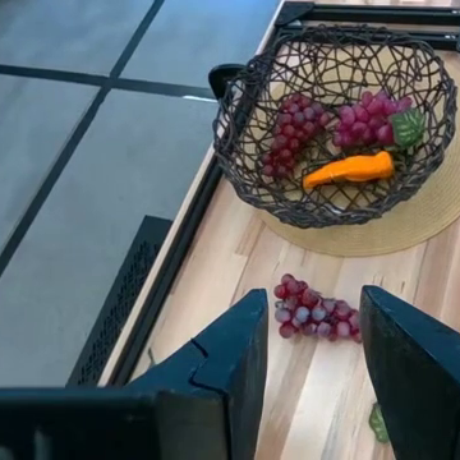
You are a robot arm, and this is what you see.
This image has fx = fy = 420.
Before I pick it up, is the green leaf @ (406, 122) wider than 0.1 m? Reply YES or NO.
NO

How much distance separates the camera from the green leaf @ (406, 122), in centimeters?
Around 54.5 cm.

